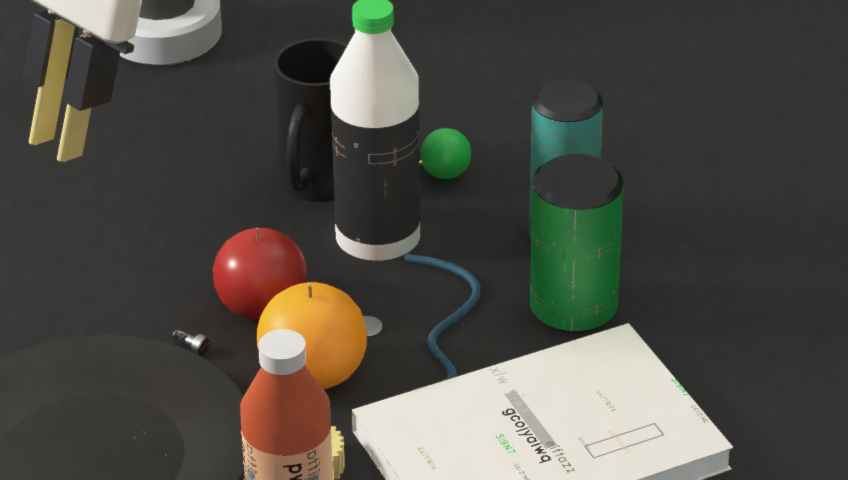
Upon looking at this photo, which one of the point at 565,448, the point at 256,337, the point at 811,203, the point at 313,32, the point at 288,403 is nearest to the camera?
the point at 288,403

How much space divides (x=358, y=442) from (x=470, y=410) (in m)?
0.083

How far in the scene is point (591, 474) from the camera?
183.1 cm

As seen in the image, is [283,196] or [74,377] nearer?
[74,377]

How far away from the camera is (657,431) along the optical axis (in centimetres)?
186.5

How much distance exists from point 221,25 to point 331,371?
50.8cm

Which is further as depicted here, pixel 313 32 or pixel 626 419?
pixel 313 32

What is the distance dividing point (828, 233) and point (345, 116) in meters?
0.395

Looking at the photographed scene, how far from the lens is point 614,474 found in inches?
72.06

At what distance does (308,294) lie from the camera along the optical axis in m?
1.907

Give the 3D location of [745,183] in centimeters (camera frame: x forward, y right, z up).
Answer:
(213.3, 25.7, 4.5)

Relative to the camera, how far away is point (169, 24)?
2261 mm

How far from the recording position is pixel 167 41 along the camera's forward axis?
2.255m

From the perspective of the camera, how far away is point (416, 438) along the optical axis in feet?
6.107

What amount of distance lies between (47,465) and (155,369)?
0.116 meters

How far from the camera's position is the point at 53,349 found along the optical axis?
1946 mm

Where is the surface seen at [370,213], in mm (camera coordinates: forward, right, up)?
(2030, -41, 20)
